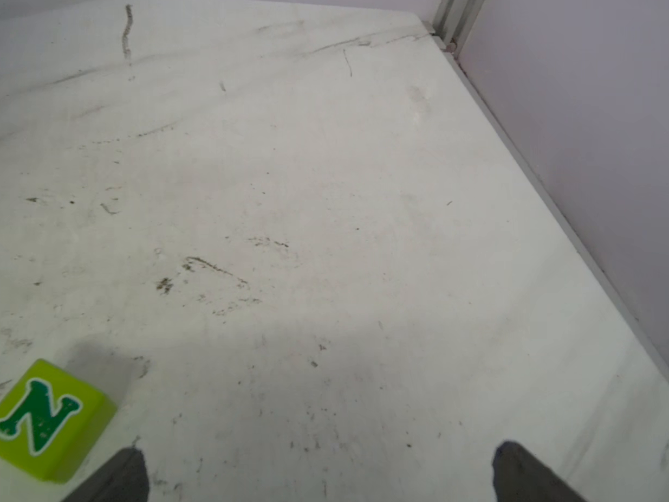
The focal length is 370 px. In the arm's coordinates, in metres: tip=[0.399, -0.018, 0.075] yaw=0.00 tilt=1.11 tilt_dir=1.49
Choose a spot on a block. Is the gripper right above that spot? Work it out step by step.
Block: pixel (49, 419)
Going straight down, the gripper lands at: (293, 494)
Offset right in the image ≈ -0.087 m
Offset up in the image ≈ 0.017 m
Image right, in the arm's axes = (cos(yaw), sin(yaw)) = (cos(0.00), sin(0.00)) = (1.000, 0.000)
Image up, in the arm's axes = (-sin(yaw), cos(yaw)) = (0.000, 1.000)
Move = offset right × image right + offset up × image up = -0.087 × (1.000, 0.000) + 0.017 × (0.000, 1.000) = (-0.087, 0.017) m
New position = tip + move = (0.399, -0.018) + (-0.087, 0.017) = (0.312, -0.001) m
Length of the move = √((-0.087)² + 0.017²) = 0.089 m
Lined up (within 0.02 m)? 0.089 ≥ 0.02, so no
